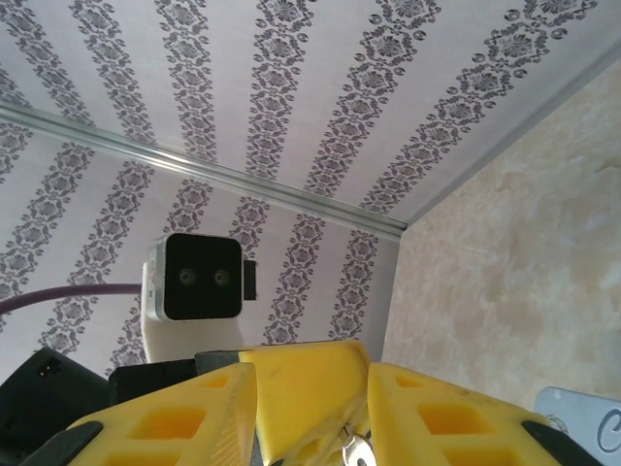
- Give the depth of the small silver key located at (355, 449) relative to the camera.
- Around 0.134 m.
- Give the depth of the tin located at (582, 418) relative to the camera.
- Around 0.216 m.
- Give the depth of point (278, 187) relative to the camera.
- Around 0.880 m.
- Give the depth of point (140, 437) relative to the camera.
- Around 0.064 m.
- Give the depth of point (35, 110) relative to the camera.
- Around 0.822 m.
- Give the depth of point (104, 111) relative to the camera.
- Around 0.763 m.
